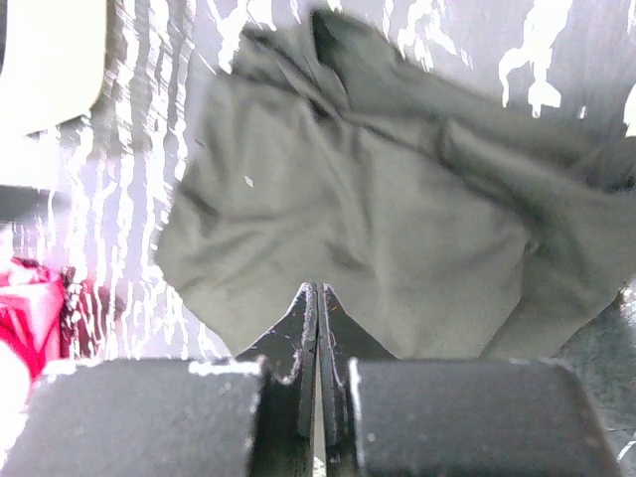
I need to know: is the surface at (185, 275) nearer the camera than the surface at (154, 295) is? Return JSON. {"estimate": true}
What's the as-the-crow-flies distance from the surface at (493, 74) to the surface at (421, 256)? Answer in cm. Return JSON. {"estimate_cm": 10.0}
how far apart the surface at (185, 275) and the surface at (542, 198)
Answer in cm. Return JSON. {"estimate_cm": 24.8}
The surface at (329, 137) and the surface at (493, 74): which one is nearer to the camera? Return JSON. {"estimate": "surface at (493, 74)"}
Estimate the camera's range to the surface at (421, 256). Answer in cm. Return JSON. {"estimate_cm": 20.9}
